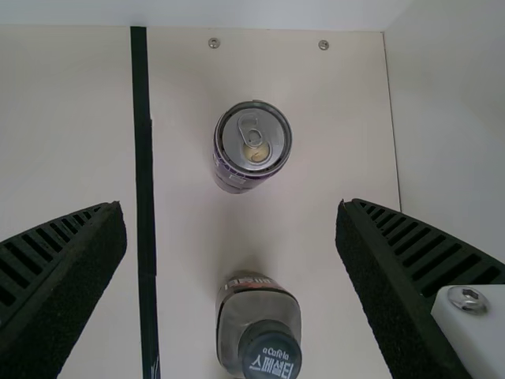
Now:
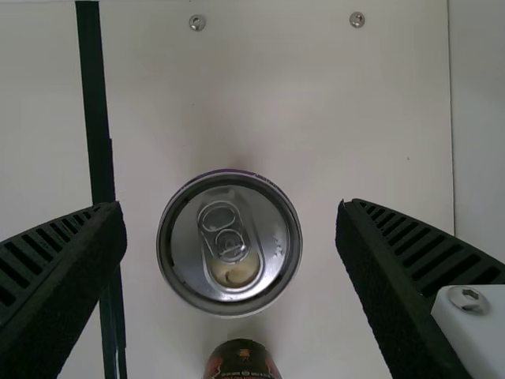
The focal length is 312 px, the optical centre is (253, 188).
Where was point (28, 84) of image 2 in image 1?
[93, 79]
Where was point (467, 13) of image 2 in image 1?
[395, 43]
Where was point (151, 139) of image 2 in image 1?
[180, 120]
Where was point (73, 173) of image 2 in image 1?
[122, 143]
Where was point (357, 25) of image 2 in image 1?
[324, 49]
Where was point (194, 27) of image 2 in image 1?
[212, 45]
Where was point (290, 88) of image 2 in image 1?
[279, 89]
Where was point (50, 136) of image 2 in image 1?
[107, 116]
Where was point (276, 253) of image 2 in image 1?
[279, 145]
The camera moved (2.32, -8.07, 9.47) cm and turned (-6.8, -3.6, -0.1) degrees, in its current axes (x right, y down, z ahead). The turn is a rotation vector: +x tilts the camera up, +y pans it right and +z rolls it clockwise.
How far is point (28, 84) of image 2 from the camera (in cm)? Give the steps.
Same point in image 1: (93, 79)
Lens distortion: small
Corrected for the turn = (93, 79) rotated by (6.8, 3.6, 0.1) degrees = (110, 39)
Disparity in x = 110 − 28 = 82 px
Pixels from centre = 110 − 253 = -143 px
Depth = (focal length × move right − pixels from centre × move ahead) / disparity = (312 × 2.32 − (-143) × 9.47) / 82 = (723.84 − (-1354.21)) / 82 = 2078.05 / 82 = 25.3 cm
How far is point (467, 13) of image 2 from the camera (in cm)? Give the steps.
Same point in image 1: (395, 43)
Lens distortion: small
Corrected for the turn = (395, 43) rotated by (6.8, 3.6, 0.1) degrees = (430, -10)
Disparity in x = 430 − 467 = -37 px
Pixels from centre = 430 − 253 = 177 px
Depth = (focal length × move right − pixels from centre × move ahead) / disparity = (312 × 2.32 − 177 × 9.47) / (-37) = (723.84 − 1676.19) / (-37) = -952.35 / (-37) = 25.7 cm
